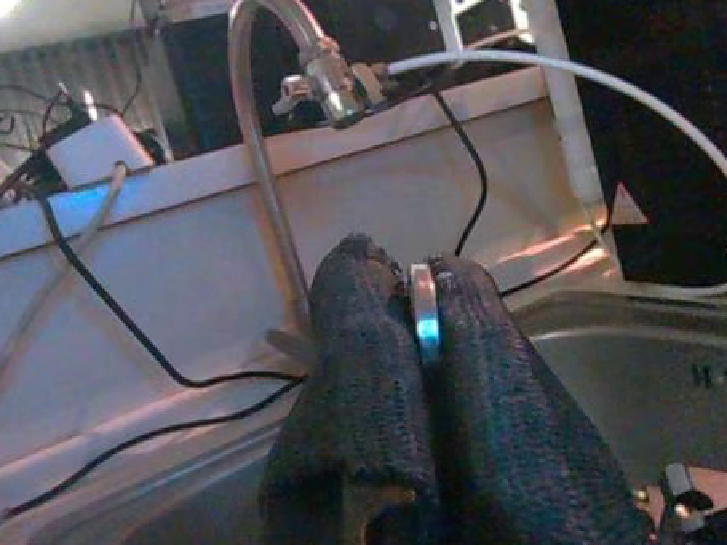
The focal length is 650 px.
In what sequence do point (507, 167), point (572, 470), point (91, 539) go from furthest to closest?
point (507, 167), point (91, 539), point (572, 470)

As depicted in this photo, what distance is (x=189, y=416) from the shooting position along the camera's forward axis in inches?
22.01

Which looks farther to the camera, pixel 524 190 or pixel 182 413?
pixel 524 190

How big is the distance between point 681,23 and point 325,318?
488 millimetres

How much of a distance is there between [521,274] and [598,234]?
121 mm

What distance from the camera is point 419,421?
2.59 inches

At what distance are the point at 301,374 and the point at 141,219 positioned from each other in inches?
7.78

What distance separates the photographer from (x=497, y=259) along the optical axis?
710 mm

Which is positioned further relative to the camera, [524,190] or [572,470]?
[524,190]

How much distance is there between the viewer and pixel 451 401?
0.070 metres

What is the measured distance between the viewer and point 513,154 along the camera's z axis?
27.74 inches

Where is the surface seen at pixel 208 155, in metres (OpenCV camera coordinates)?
(-0.133, -0.099, 0.550)

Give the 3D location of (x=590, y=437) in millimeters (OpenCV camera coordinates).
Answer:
(23, 17, 66)

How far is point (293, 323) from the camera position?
576 mm

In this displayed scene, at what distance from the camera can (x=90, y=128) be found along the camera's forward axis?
1.629ft

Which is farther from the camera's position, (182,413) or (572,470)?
(182,413)

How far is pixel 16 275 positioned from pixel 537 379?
1.684 ft

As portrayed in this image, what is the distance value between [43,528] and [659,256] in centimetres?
53.8

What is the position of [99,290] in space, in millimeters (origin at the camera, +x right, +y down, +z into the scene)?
(-190, 14, 462)

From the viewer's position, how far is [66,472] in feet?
1.707

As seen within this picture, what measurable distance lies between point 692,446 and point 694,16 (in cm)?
31.6

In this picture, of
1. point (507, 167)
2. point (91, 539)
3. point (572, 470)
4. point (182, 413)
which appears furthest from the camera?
point (507, 167)

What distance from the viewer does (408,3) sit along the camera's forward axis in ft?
2.146
